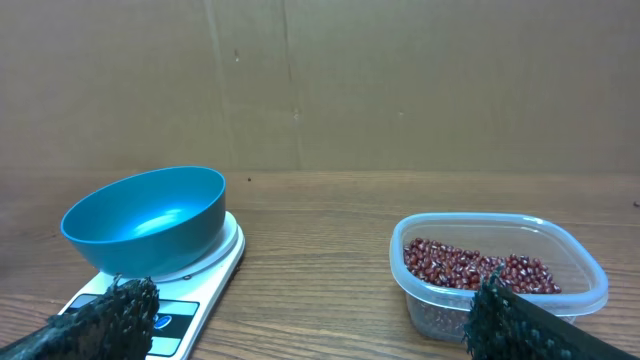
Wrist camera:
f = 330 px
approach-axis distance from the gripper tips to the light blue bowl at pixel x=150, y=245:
17.3 cm
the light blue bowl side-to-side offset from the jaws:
15.6 cm left
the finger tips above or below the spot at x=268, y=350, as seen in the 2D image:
above
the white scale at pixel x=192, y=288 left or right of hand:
left
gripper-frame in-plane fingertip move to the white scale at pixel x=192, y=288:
13.2 cm left; 17.4 cm down
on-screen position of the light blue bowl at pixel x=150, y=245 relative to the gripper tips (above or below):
above
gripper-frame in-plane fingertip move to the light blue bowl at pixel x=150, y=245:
15.6 cm left; 10.9 cm down
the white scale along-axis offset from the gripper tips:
18.7 cm
